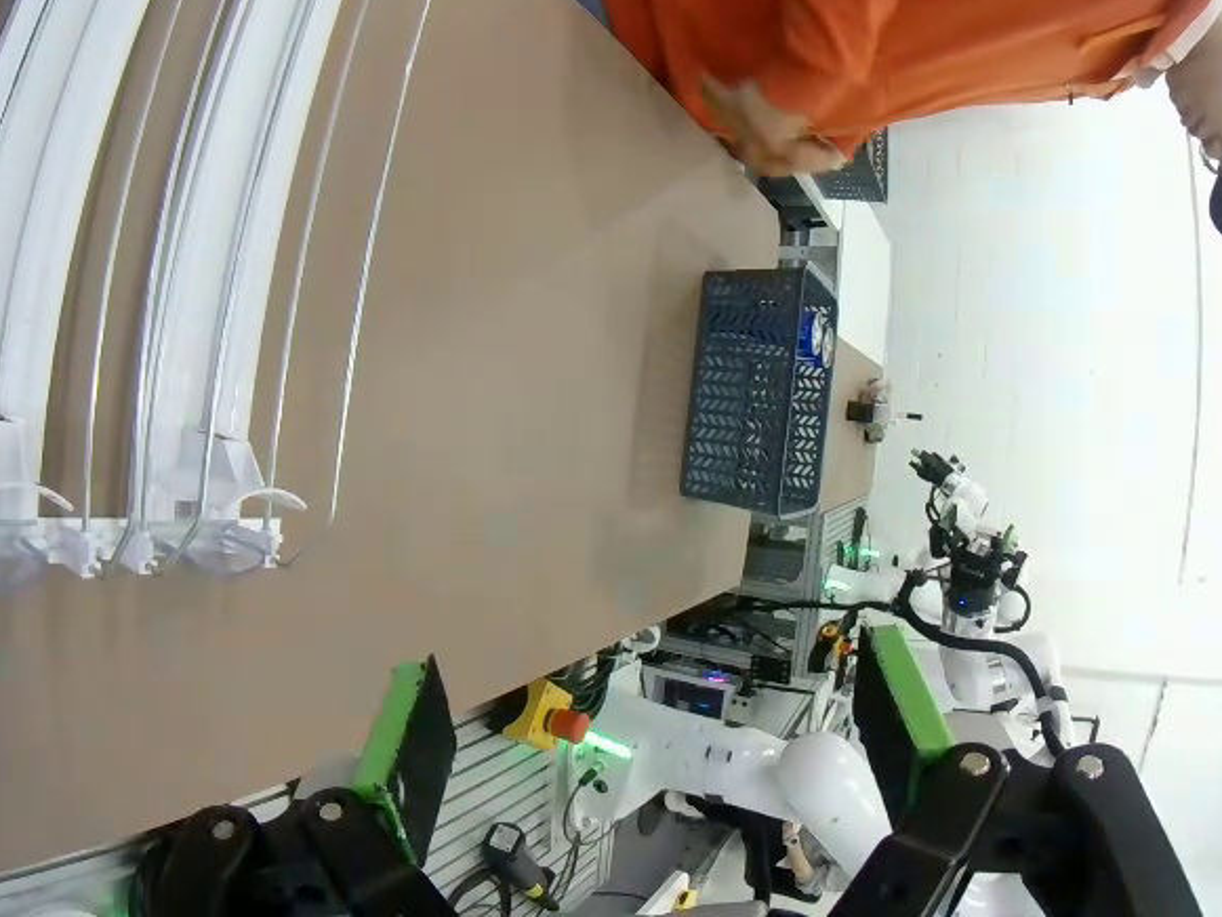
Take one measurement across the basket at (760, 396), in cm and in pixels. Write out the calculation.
Actual size ≈ 27.8 cm
Edge pixels: (747, 508), (774, 270)
Size in the image = sqrt((774 - 747)^2 + (508 - 270)^2) = 240 px
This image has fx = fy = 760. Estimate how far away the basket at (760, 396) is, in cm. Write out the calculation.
Depth = focal length * actual size / size in the image = 760 * 27.8 / 240 = 88.0 cm
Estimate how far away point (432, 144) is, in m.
0.459
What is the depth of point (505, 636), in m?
0.608
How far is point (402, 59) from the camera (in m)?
0.419
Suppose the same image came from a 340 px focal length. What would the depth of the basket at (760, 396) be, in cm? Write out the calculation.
Depth = focal length * actual size / size in the image = 340 * 27.8 / 240 = 39.4 cm
